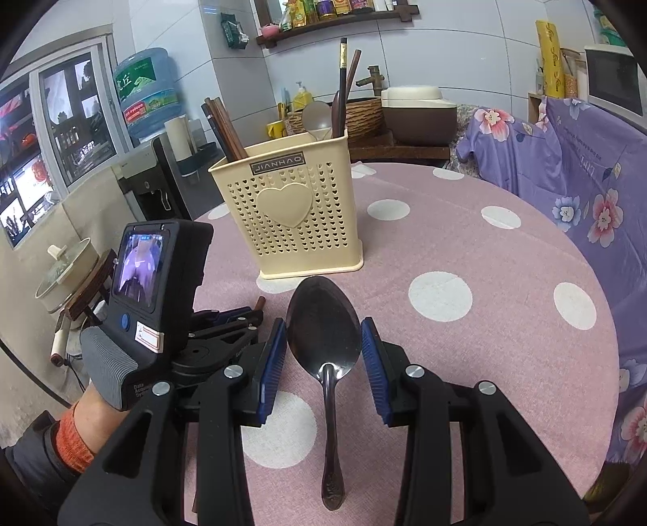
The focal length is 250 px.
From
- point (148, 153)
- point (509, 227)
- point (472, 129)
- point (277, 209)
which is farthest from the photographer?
point (148, 153)

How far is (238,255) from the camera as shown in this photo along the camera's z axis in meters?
0.371

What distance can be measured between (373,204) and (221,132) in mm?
265

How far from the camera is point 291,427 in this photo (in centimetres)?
16.4

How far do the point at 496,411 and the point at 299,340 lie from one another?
0.292 ft

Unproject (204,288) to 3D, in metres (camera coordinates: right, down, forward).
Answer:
(-0.171, 0.039, 0.327)

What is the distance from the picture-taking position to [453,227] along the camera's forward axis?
12.50 inches

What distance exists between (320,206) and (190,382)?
0.194 meters

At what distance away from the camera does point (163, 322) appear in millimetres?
109

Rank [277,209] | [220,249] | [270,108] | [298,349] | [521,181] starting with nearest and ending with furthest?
[298,349] < [277,209] < [220,249] < [521,181] < [270,108]

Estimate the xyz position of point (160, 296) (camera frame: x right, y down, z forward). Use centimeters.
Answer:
(-8.5, 1.8, 10.9)

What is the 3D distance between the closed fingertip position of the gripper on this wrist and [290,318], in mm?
22

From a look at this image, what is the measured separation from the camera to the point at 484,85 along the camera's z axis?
0.728 m

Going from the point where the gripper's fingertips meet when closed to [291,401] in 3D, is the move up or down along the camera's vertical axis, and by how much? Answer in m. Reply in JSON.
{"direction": "down", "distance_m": 0.081}

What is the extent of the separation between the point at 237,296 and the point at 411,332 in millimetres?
210

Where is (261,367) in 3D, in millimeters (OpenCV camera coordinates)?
(-22, 37, 80)

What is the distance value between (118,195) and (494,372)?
1.325 m

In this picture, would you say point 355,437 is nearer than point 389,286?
Yes

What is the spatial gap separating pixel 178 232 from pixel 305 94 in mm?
1173

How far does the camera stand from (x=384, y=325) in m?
0.226

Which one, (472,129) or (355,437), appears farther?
(472,129)

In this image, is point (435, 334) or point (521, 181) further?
point (521, 181)

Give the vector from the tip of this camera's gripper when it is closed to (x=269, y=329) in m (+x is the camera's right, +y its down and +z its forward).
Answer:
(-0.057, 0.034, 0.119)

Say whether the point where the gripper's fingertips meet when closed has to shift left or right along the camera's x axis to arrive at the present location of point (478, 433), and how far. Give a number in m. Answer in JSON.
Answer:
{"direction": "right", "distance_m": 0.043}

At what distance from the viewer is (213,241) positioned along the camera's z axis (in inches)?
16.85

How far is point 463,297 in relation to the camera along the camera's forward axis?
226mm

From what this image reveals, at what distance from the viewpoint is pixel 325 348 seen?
11.1 centimetres
